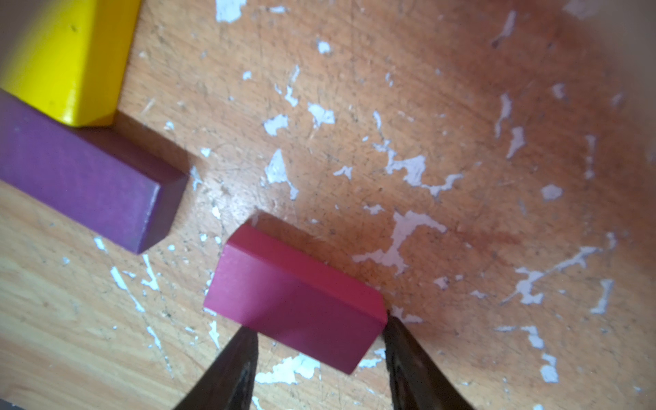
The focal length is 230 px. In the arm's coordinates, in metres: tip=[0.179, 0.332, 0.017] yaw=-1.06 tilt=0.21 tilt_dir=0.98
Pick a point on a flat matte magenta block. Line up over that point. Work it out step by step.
Flat matte magenta block: at (294, 294)
Spot straight below the gripper: (323, 332)
Offset right in the image: about -0.009 m
Offset up in the image: about 0.025 m
Image right, in the arm's axes = (cos(yaw), sin(yaw)) = (cos(-1.06), sin(-1.06)) = (0.489, -0.872)
Image up, in the arm's axes = (-sin(yaw), cos(yaw)) = (0.872, 0.489)
Move = offset right * image right + offset up * image up = -0.009 * (0.489, -0.872) + 0.025 * (0.872, 0.489) = (0.017, 0.020) m
New position = tip + move = (0.179, 0.332) + (0.017, 0.020) = (0.196, 0.352) m
Length of the move = sqrt(0.017^2 + 0.020^2) = 0.026 m
Lined up before the move (within 0.02 m)? 0.026 >= 0.02, so no
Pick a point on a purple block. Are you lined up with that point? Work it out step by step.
Purple block: at (81, 178)
Spot straight below the gripper: (323, 332)
Offset right in the image: about -0.078 m
Offset up in the image: about 0.062 m
Image right, in the arm's axes = (cos(yaw), sin(yaw)) = (cos(-1.06), sin(-1.06)) = (0.489, -0.872)
Image up, in the arm's axes = (-sin(yaw), cos(yaw)) = (0.872, 0.489)
Move = offset right * image right + offset up * image up = -0.078 * (0.489, -0.872) + 0.062 * (0.872, 0.489) = (0.016, 0.098) m
New position = tip + move = (0.179, 0.332) + (0.016, 0.098) = (0.195, 0.430) m
Length of the move = sqrt(0.016^2 + 0.098^2) = 0.099 m
Lined up (within 0.02 m)? 0.099 >= 0.02, so no
